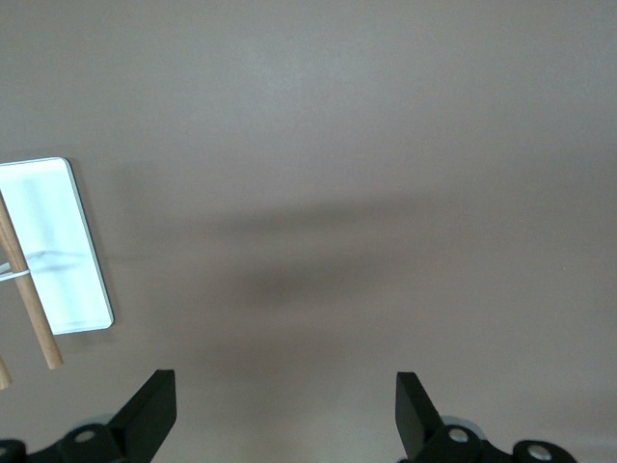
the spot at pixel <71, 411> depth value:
0.57 m
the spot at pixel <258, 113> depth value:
0.46 m
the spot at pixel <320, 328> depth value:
0.55 m
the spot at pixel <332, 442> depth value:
0.60 m
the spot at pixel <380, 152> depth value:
0.48 m
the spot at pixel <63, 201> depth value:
0.48 m
